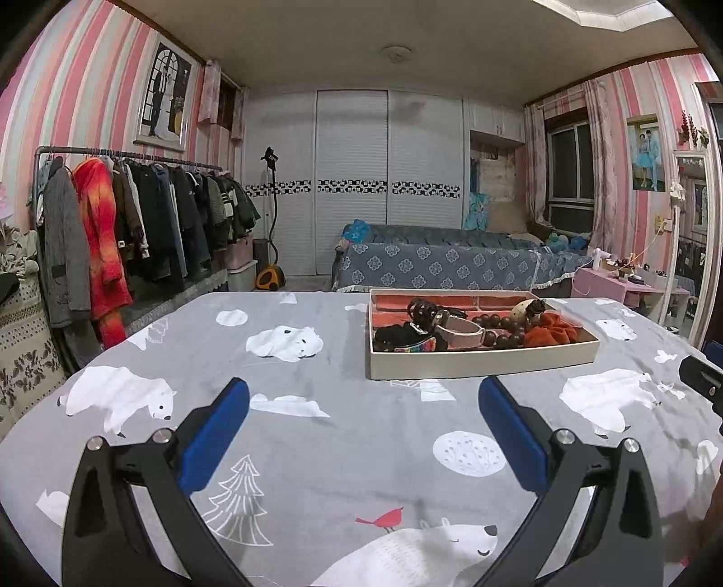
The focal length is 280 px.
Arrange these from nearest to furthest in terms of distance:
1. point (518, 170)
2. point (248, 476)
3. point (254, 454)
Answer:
point (248, 476) → point (254, 454) → point (518, 170)

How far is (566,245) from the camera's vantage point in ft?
7.272

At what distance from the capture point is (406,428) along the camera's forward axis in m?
0.223

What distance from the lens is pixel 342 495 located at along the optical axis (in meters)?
0.155

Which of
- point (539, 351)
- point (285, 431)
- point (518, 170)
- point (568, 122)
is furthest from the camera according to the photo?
point (518, 170)

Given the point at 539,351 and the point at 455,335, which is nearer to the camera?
the point at 539,351

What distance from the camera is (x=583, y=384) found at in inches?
9.79

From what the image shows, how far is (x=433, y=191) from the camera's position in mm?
3317

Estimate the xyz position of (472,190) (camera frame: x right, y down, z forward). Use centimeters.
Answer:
(150.4, -143.9, 336.7)

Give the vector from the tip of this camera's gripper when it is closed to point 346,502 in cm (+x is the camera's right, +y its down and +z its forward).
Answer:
(-1.0, 10.3, 1.8)

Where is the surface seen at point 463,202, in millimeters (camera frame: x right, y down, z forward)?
(1342, -1232, 3349)

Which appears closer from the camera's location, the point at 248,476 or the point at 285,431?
the point at 248,476

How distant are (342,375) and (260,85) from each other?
3.963 meters

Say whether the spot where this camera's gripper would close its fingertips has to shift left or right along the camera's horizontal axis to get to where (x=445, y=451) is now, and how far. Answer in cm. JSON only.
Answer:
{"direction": "right", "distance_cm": 6.8}

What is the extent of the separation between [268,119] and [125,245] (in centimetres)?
286.3

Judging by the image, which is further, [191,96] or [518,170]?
[518,170]

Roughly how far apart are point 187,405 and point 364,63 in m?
3.530

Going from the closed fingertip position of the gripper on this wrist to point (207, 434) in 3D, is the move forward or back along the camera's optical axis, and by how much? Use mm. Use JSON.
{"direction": "back", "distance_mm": 61}

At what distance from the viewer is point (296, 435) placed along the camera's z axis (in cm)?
20.9

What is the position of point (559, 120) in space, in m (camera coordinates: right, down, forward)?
(2.429, -2.160, 2.241)

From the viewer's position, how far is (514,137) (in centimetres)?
298.4

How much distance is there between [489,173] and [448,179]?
670mm

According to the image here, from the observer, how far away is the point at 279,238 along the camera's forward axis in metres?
3.452

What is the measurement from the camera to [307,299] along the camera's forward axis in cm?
54.0

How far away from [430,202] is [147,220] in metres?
3.127

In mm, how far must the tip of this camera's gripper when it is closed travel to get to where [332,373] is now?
187

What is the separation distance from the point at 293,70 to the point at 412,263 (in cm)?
289.4
